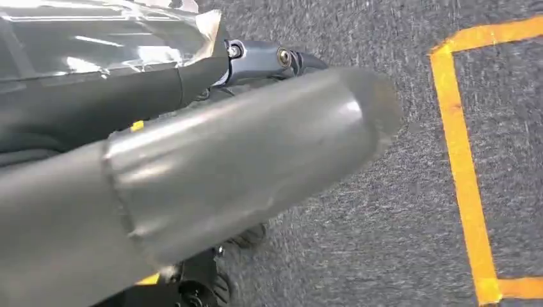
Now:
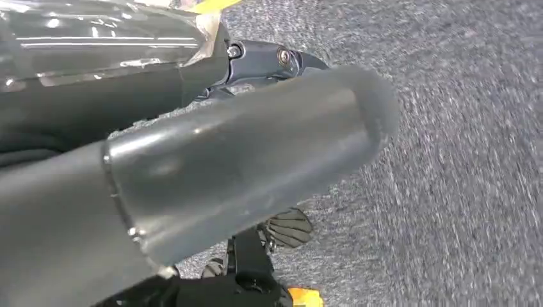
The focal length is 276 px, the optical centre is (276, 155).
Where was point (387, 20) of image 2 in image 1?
[393, 87]
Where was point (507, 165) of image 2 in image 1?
[443, 248]
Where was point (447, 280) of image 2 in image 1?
out of view
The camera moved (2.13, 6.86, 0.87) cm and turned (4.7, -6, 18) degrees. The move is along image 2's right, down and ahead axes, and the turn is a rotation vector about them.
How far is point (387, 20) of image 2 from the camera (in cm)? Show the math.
Match in image 1: (393, 87)
Lens distortion: small
Without the rotation = (393, 87) rotated by (-4.7, 6, -18) degrees = (401, 70)
Parallax in y = 70 - 20 = 50 px
Pixels from centre = 70 - 155 = -85 px
Depth = (focal length × move down - pixels from centre × move ahead) / parallax = (276 × 6.86 - (-85) × 0.87) / 50 = (1893.36 - (-73.95)) / 50 = 1967.31 / 50 = 39.3 cm
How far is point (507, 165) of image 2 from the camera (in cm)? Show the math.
Match in image 1: (443, 248)
Lens distortion: small
Without the rotation = (443, 248) rotated by (-4.7, 6, -18) degrees = (517, 214)
Parallax in y = 214 - 165 = 49 px
Pixels from centre = 214 - 155 = 59 px
Depth = (focal length × move down - pixels from centre × move ahead) / parallax = (276 × 6.86 - 59 × 0.87) / 49 = (1893.36 - 51.33) / 49 = 1842.03 / 49 = 37.6 cm
